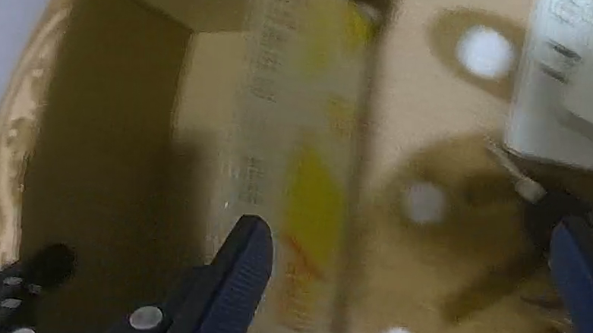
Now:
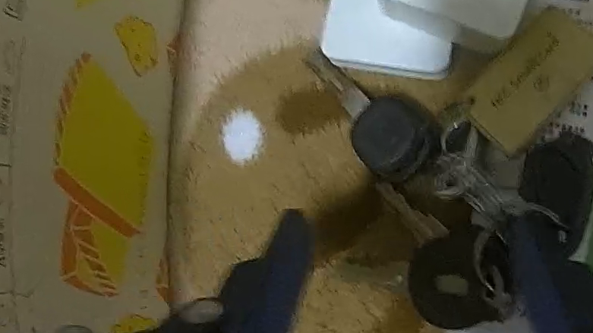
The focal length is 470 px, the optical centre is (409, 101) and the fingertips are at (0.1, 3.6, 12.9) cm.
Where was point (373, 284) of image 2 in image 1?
[528, 324]
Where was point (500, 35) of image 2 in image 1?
out of view
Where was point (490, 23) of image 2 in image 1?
out of view
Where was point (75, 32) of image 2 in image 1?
[300, 109]
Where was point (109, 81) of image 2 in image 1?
[318, 152]
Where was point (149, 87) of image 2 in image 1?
[341, 156]
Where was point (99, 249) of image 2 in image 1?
[302, 294]
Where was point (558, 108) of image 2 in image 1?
out of view
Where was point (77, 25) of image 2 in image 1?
[302, 104]
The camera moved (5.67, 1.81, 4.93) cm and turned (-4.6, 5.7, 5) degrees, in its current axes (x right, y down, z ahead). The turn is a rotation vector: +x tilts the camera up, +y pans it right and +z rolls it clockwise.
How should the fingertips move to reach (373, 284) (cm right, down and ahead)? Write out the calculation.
Match in image 1: (528, 324)
Lens distortion: too large to triangulate
Depth by eye ≈ 16.0 cm
Right of the camera ≈ -1.3 cm
Down from the camera ≈ 6.6 cm
Offset = (right, down, depth) - fingertips = (-1.3, 6.6, 16.0) - (0.1, 3.6, 12.9) = (-1.4, 3.0, 3.1) cm
Between the fingers? no
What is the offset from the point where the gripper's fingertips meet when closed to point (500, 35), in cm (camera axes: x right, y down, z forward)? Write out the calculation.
Match in image 1: out of view, so can't triangulate
Depth by eye ≈ 14.1 cm
Right of the camera = (x - centre x) * depth / focal length = (500 - 409) * 14.1 / 470 = 2.7 cm
Down from the camera = (y - centre y) * depth / focal length = (35 - 101) * 14.1 / 470 = -2.0 cm
Offset = (right, down, depth) - fingertips = (2.7, -2.0, 14.1) - (0.1, 3.6, 12.9) = (2.6, -5.6, 1.2) cm
Between the fingers? no
